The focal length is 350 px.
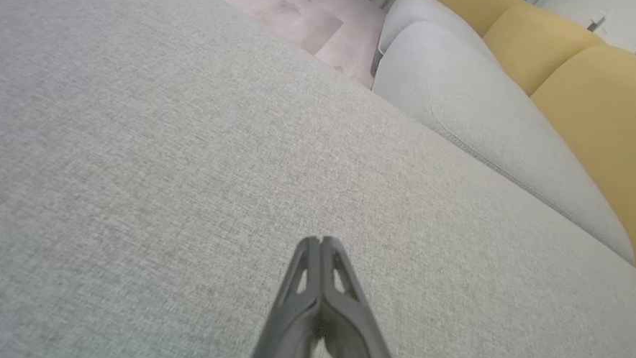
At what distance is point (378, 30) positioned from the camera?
2574 mm

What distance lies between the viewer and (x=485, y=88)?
2.881 feet

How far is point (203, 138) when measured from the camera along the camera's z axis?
19.0cm

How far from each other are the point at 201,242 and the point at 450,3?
284.0cm

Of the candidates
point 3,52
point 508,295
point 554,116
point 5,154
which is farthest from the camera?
point 554,116

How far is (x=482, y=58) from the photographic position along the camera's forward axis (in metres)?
1.286

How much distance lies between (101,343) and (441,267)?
17.6 centimetres

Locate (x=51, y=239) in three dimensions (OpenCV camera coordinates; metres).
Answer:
(-0.093, 0.021, 0.119)

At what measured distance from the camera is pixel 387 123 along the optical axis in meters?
0.335

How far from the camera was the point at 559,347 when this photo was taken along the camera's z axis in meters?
0.207

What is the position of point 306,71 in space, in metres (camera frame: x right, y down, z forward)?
(-0.011, -0.097, 0.335)

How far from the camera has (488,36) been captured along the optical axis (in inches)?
95.17

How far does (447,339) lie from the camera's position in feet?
0.554

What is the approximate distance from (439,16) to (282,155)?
1832mm

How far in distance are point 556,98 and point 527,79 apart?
299 mm

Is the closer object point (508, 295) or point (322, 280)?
point (322, 280)

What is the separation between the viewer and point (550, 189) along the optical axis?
62.6 cm

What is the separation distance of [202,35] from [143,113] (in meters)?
0.127

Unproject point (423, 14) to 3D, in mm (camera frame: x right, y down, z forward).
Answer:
(476, -743, 1673)

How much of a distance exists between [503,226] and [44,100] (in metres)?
0.316

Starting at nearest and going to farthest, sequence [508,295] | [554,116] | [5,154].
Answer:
[5,154] → [508,295] → [554,116]

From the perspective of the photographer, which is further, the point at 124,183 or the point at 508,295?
the point at 508,295

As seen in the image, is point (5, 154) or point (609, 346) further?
point (609, 346)
